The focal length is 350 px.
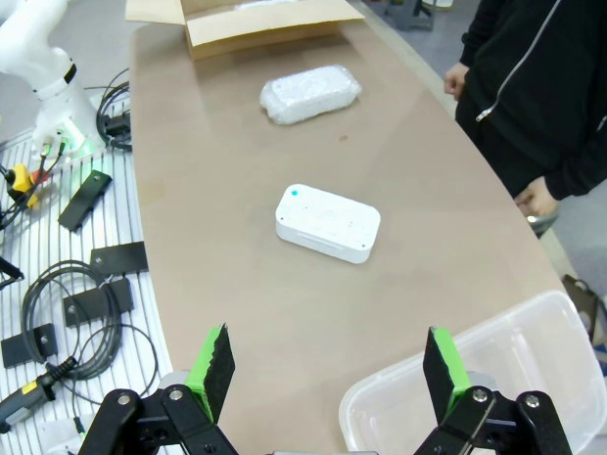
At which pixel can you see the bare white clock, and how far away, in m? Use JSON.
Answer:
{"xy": [328, 222], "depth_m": 0.460}

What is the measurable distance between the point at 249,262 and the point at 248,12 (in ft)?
1.640

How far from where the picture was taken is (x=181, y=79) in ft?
2.193

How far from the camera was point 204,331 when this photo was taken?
1.419 feet

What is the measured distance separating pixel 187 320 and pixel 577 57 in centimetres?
76.0

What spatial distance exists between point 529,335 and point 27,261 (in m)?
0.953

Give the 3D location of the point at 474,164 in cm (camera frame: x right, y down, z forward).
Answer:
(30.8, -11.4, 58.5)

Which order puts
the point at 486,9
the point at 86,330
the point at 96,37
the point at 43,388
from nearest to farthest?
the point at 43,388 → the point at 86,330 → the point at 486,9 → the point at 96,37

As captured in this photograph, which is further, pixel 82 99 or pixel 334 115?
pixel 82 99

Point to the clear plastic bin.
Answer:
[489,381]

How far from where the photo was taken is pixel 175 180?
1.785 feet

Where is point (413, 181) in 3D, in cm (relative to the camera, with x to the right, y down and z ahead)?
(18.0, -7.6, 55.9)

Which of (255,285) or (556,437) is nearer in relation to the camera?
(556,437)

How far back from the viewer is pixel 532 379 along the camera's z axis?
40.3 centimetres

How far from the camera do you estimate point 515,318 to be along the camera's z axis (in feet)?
1.177

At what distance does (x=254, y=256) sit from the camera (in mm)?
485

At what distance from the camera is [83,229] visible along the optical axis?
65.6 centimetres

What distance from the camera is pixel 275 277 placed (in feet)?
1.550

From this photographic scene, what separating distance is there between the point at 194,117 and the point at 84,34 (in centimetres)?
270.8
